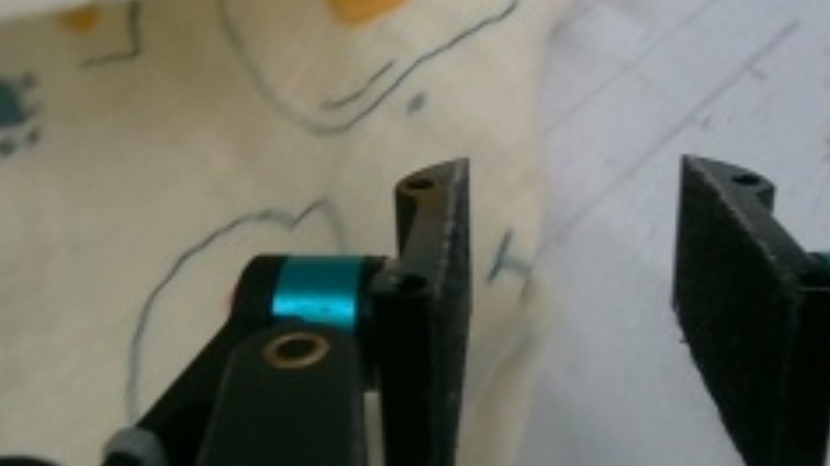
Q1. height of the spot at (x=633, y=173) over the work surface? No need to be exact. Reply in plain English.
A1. Its height is 0 centimeters.

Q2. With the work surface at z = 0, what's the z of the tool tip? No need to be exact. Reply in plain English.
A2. The tips are 4 centimeters up.

